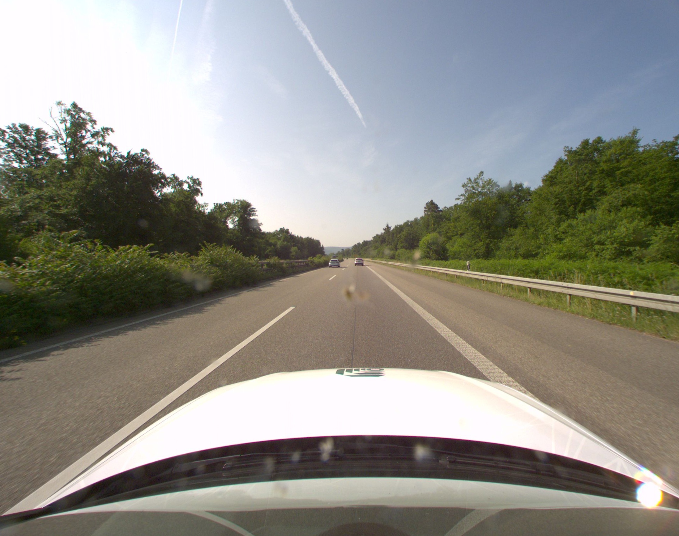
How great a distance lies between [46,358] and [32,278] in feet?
9.12

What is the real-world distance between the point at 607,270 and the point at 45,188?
64.9 m

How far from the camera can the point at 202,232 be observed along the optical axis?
67.4m

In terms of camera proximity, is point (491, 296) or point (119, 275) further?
point (491, 296)

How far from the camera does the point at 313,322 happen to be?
23.9 feet

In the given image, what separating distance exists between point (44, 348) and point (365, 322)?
6.09 metres

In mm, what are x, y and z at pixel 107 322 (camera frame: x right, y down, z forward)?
(-5977, 1368, 8050)

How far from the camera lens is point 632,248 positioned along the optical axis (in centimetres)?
2155

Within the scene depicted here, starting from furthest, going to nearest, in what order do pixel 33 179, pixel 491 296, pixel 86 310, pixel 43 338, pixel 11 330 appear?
pixel 33 179
pixel 491 296
pixel 86 310
pixel 43 338
pixel 11 330

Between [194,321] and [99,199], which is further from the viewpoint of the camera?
[99,199]

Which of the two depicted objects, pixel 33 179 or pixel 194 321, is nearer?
pixel 194 321

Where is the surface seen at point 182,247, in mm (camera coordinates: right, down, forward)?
(-29662, -3940, 57760)

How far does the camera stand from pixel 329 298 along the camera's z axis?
1135 cm

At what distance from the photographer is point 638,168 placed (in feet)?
90.6

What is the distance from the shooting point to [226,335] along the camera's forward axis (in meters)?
6.26

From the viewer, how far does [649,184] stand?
2707cm

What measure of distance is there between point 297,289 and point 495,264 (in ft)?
35.9

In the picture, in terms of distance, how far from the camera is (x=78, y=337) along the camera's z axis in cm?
649

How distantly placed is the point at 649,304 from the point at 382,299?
7135 millimetres

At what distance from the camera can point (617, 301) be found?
6539 mm

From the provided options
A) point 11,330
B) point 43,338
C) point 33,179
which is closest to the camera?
point 11,330

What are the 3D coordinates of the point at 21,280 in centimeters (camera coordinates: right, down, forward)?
(-643, 24, 639)

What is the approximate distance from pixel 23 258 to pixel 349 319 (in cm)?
740
